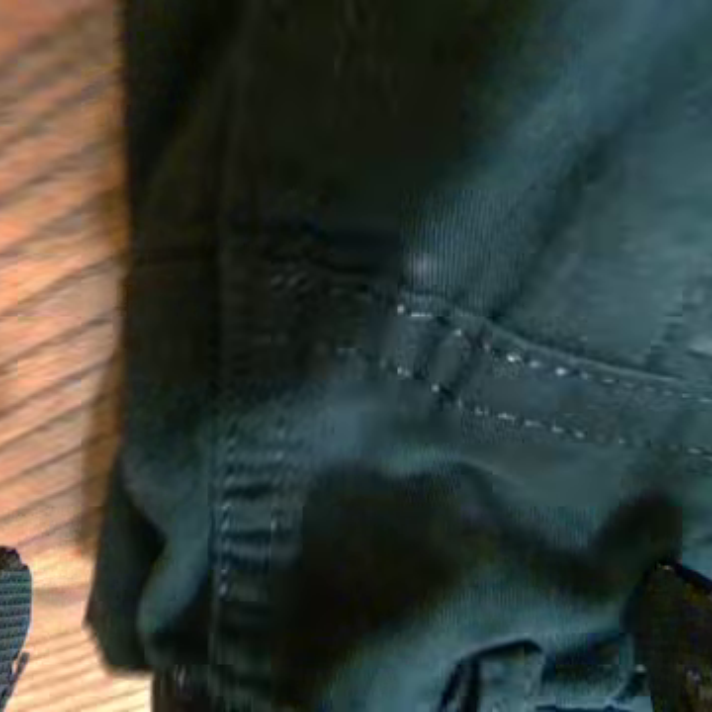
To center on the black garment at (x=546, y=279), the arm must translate right.
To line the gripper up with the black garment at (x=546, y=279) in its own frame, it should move 33 millimetres to the right and 39 millimetres up.
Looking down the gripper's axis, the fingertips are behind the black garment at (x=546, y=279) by 24 millimetres.
